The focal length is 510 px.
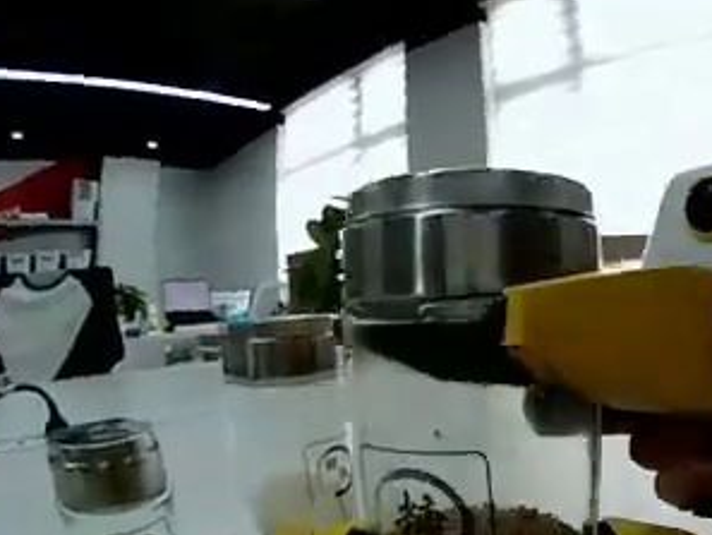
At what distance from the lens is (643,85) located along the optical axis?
2.041 meters

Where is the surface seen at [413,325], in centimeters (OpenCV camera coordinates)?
(1.0, 1.0, 8.5)

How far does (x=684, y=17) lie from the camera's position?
185.0cm

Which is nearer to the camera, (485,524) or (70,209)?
(485,524)

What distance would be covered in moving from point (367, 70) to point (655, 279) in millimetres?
3901

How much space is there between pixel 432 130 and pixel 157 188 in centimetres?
339.7

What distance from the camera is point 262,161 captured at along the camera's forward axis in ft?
15.722

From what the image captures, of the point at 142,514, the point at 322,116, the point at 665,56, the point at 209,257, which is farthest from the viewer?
the point at 209,257

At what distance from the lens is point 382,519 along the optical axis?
0.089 m

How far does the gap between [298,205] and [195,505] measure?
405.2cm

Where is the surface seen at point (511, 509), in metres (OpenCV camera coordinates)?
(0.026, 0.043, 0.078)

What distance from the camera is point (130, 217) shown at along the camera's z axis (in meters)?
4.927

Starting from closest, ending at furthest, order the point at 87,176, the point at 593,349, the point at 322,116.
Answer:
the point at 593,349 < the point at 322,116 < the point at 87,176

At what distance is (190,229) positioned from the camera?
17.616 feet

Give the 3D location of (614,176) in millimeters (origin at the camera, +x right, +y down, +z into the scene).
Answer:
(1220, -462, 2170)

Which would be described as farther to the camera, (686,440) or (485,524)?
(686,440)

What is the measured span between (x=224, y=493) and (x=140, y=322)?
2840mm

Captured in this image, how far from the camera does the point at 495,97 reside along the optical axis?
274.1 cm

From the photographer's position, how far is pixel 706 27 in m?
1.767

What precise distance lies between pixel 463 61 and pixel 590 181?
1161mm

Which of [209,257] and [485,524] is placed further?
[209,257]

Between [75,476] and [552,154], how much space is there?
2.642 m

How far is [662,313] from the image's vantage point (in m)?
0.066
